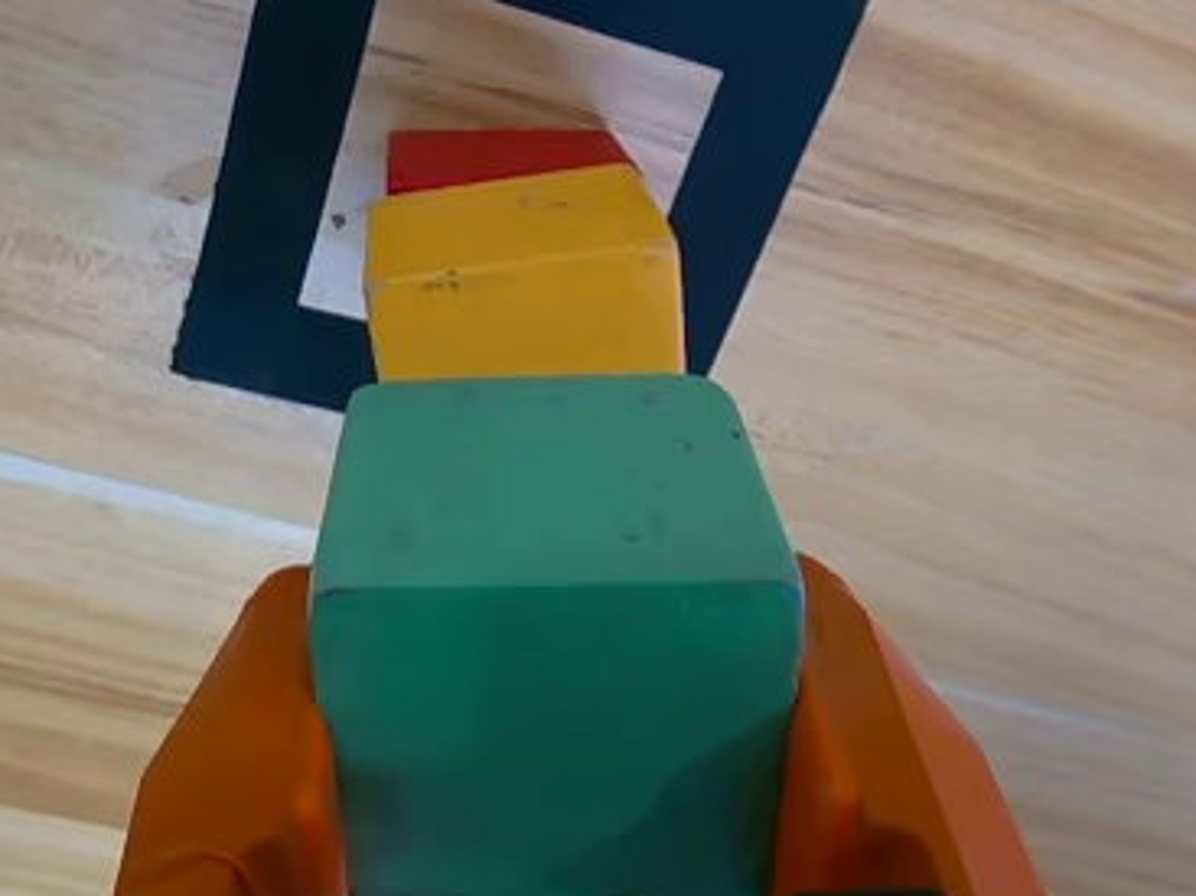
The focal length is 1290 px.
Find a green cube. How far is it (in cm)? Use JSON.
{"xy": [552, 578], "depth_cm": 11.0}
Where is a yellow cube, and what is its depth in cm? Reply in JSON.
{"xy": [545, 275], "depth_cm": 16.4}
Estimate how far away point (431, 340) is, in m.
0.168
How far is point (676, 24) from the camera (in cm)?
22.5
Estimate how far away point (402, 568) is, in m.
0.112
